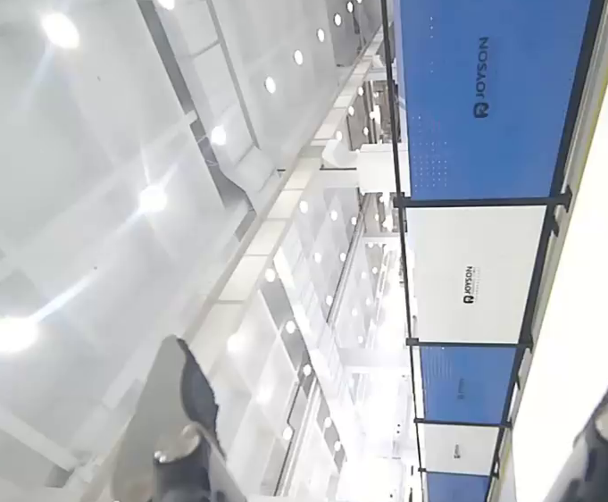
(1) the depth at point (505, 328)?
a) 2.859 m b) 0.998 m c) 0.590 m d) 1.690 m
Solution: a
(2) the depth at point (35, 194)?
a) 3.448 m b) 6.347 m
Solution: b
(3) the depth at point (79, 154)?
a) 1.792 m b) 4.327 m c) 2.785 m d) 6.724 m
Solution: d
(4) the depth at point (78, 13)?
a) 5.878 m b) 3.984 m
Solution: a
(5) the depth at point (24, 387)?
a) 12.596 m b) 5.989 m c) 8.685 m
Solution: b
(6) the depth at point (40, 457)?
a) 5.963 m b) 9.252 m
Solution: a
